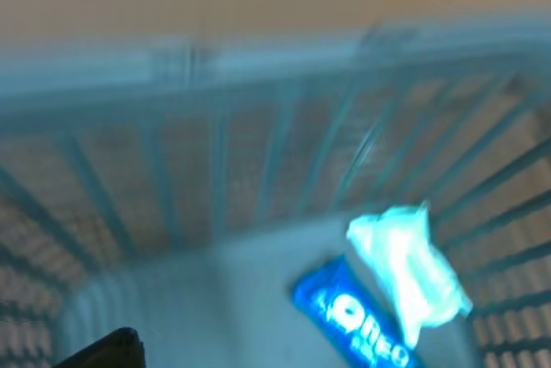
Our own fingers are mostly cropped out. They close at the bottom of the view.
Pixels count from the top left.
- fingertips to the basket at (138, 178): 7.8 in.
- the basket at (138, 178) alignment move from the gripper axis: Left 4.5 in, down 1.2 in.
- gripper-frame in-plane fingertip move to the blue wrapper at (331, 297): Left 0.3 in, down 7.2 in.
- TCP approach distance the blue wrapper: 9.7 in.
